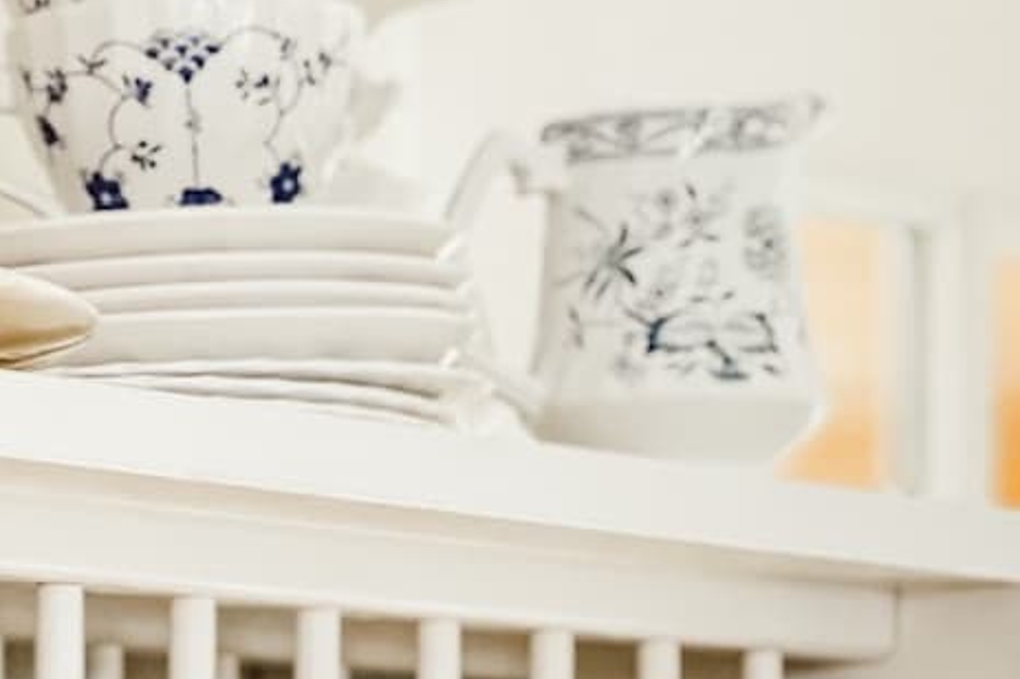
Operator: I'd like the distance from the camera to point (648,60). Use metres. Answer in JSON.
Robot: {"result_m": 2.0}
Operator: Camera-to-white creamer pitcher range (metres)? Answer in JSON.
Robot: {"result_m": 1.7}
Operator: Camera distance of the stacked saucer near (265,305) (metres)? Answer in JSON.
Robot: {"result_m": 1.6}
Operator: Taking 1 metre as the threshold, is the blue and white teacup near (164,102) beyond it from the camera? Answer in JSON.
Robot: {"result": true}
